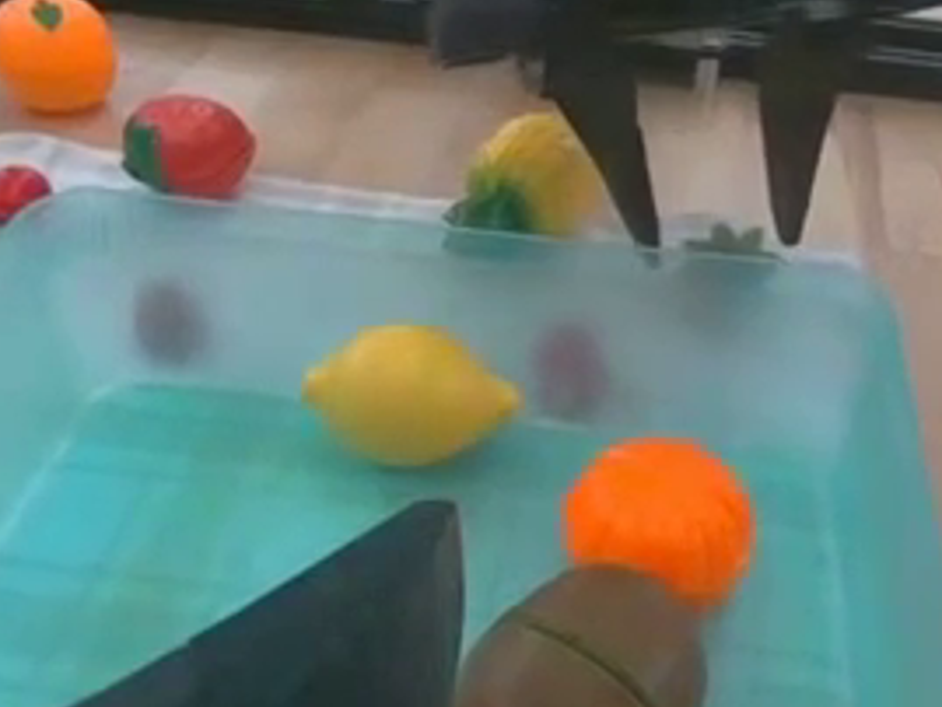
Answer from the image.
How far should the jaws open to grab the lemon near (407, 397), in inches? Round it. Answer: Approx. 2 in.
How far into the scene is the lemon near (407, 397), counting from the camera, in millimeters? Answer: Approx. 329 mm.
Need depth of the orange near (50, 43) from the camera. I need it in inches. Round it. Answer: Approx. 19 in.
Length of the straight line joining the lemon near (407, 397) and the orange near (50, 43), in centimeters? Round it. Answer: Approx. 29 cm.
